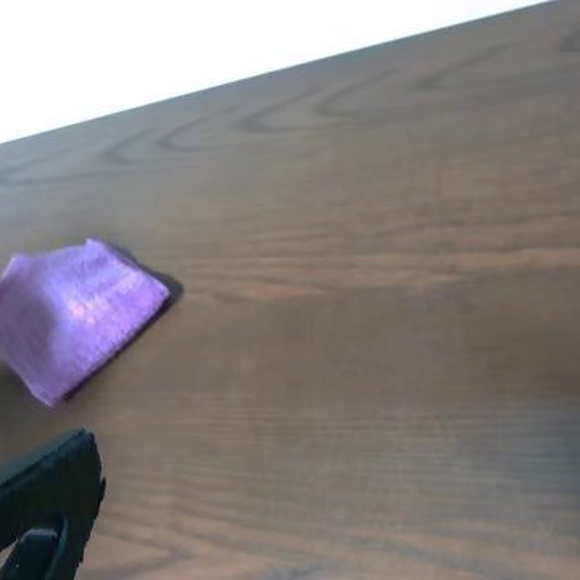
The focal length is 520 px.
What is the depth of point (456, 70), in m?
0.51
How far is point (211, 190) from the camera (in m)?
0.52
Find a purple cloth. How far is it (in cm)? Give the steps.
Pixel: (73, 298)
Edges: (7, 362), (116, 252)
Size in pixels = √((116 − 7)² + (362 − 252)²) = 155 px
Real size ≈ 12.1 cm
Depth = focal length × real size ÷ size in pixels = 520 × 12.1 ÷ 155 = 40.6 cm
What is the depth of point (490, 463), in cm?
27.6
